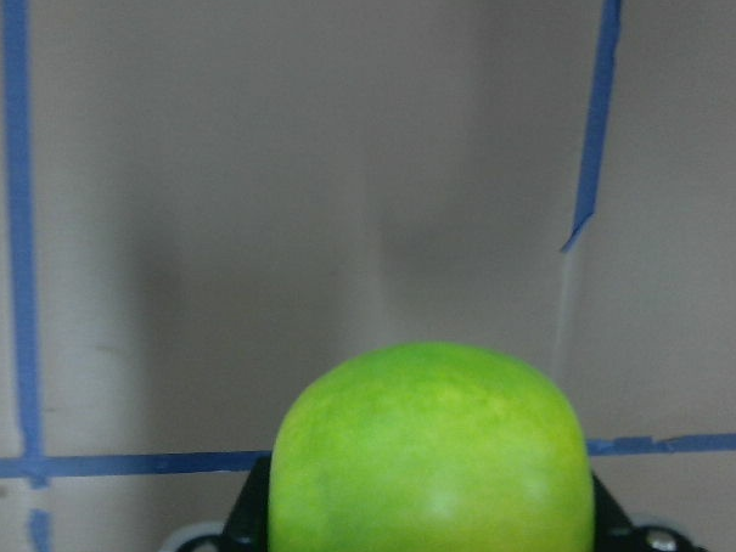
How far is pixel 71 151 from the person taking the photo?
22.5 centimetres

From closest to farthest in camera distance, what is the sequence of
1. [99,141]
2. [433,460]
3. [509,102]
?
[433,460]
[99,141]
[509,102]

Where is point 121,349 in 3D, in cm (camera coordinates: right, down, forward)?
(-10.6, 3.2, 24.4)

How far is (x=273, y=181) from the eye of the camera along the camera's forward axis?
0.237 meters

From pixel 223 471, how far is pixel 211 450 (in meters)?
0.012

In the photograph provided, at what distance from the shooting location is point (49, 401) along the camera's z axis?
9.61 inches

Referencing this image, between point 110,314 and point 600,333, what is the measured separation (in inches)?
8.84

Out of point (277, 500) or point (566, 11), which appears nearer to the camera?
point (277, 500)

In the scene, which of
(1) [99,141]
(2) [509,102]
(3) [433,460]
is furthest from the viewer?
(2) [509,102]

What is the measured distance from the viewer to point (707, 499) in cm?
30.2

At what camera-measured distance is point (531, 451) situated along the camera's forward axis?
134mm

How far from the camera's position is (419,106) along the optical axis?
0.240 meters

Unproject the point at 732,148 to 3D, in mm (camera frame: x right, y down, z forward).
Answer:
(172, -60, 263)

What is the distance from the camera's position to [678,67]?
25.3 cm

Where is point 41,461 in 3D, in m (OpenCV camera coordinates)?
(-0.143, 0.081, 0.248)

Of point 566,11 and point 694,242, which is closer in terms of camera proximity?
point 566,11

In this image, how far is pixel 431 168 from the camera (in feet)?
0.804

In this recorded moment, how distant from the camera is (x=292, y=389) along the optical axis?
256 mm

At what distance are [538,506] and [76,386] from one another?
201mm

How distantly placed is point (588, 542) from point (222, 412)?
0.168 metres

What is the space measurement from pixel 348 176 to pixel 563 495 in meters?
0.153

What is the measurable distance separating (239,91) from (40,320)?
0.127m

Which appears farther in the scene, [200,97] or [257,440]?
[257,440]
